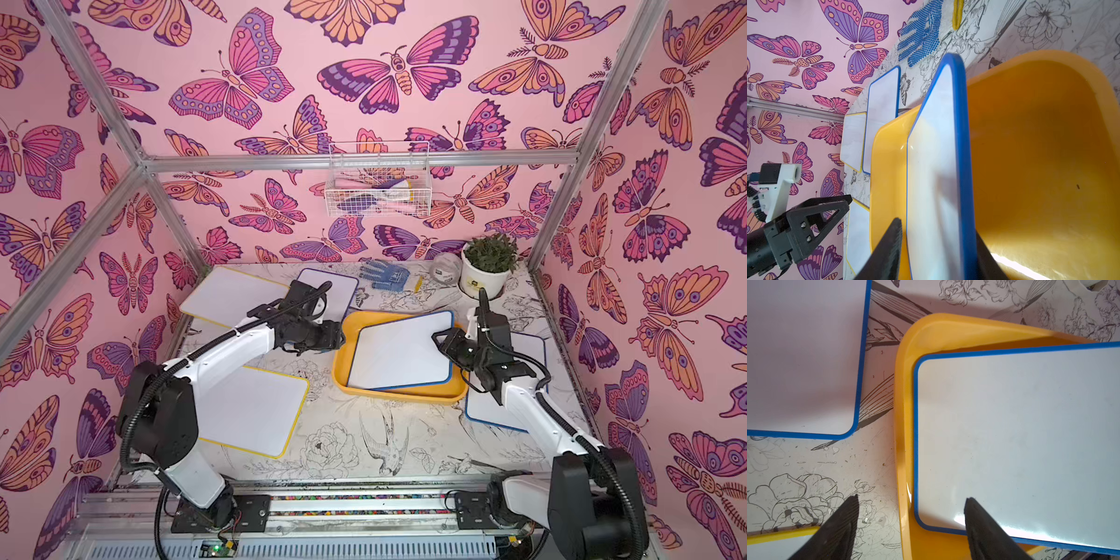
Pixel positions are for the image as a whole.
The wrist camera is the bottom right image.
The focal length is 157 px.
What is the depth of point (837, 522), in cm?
7.2
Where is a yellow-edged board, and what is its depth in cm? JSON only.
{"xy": [757, 546], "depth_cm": 15.7}
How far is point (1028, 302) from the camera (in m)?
0.275
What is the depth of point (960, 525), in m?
0.196
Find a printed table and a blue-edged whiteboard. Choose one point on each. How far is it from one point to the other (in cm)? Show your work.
Printed table: at (841, 469), depth ≈ 18.2 cm
Blue-edged whiteboard: at (1035, 438), depth ≈ 17.7 cm
Difference in the image plane ≈ 22.3 cm
Depth difference = 18.2 - 17.7 = 0.5 cm
Total distance = √(difference in the image plane² + depth difference²) = √(22.3² + 0.5²) = 22.3 cm
